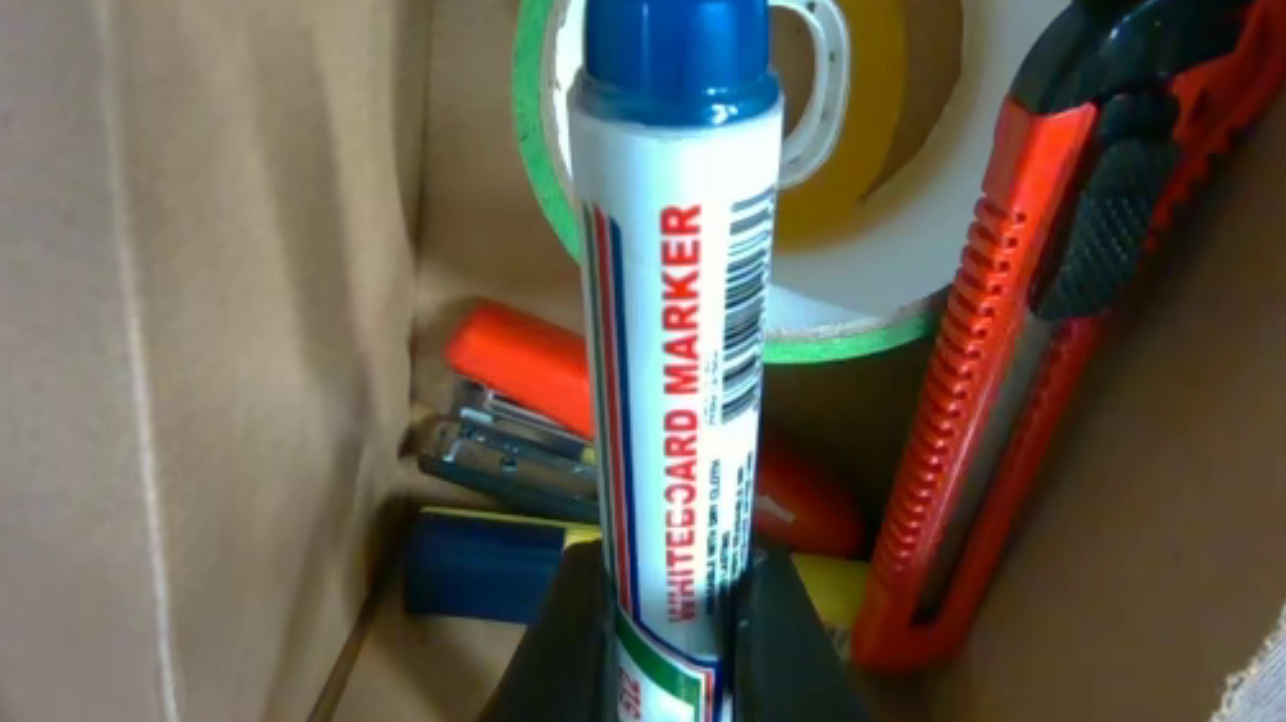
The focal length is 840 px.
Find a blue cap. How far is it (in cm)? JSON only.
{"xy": [677, 55], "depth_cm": 5.6}
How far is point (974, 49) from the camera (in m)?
0.147
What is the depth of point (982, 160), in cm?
14.5
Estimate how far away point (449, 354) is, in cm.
17.3
